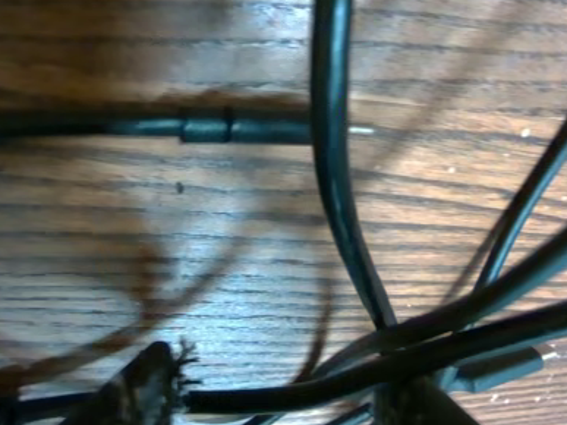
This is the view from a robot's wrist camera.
From the viewpoint of this photo, the spot at pixel column 88, row 356 is 11 cm away.
As the crow flies, the spot at pixel column 65, row 40 to the spot at pixel column 88, row 356 is 7 cm.
The real-world distance between the spot at pixel column 349, row 97 and the spot at pixel column 249, row 144 is approximately 2 cm.
Between the spot at pixel column 408, row 88 and the spot at pixel column 65, row 40, the lens is nearest to the spot at pixel column 65, row 40.
The z-distance from the camera to the spot at pixel column 349, row 97 is 9 cm.
The spot at pixel column 72, row 188 has a depth from the camera of 9 cm.
